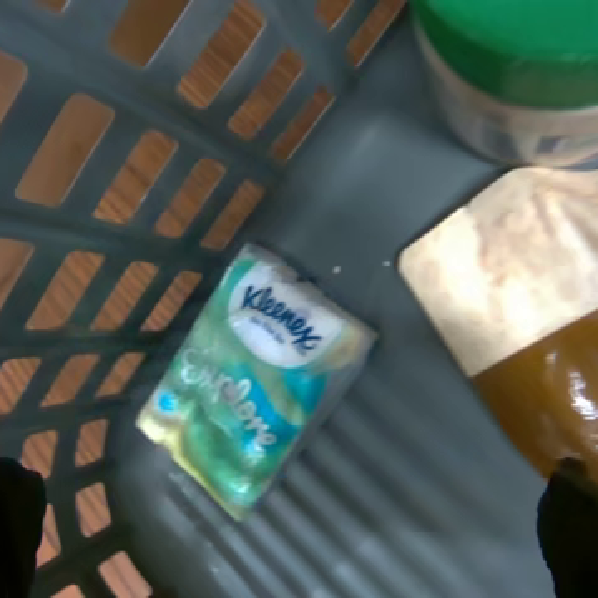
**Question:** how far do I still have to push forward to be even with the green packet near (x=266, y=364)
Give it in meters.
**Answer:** Around 0.068 m.

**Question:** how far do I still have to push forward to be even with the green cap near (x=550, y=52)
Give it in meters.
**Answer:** Around 0.025 m.

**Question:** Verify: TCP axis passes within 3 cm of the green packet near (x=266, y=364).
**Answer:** Yes.

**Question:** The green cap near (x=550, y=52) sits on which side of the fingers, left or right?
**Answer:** Right.

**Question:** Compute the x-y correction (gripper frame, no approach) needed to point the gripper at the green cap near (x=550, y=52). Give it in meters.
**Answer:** 0.043 m right and 0.070 m up.

